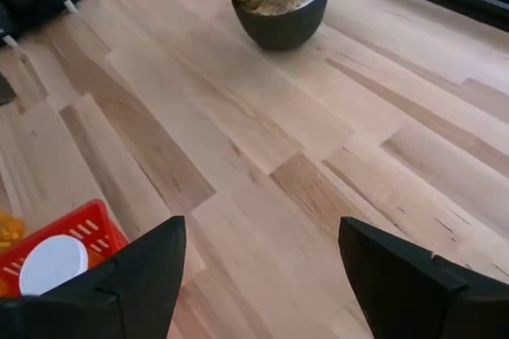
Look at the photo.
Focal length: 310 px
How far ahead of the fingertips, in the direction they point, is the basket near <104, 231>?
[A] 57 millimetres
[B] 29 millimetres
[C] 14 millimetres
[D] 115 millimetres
[D] 115 millimetres
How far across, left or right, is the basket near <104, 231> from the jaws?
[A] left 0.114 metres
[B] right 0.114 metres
[A] left 0.114 metres
